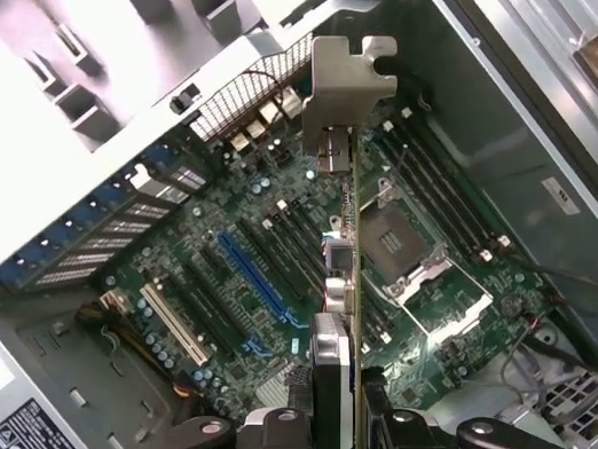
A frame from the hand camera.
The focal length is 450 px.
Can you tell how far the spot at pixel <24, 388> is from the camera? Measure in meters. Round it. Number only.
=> 0.26
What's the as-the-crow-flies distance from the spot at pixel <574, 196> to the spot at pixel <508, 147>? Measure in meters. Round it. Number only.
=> 0.06
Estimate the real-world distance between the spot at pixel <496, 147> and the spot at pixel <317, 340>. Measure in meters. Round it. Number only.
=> 0.26
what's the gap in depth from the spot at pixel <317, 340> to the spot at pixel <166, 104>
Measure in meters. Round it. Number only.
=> 0.12
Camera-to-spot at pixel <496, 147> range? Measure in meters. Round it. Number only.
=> 0.33
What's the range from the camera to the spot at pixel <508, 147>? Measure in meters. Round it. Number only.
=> 0.32
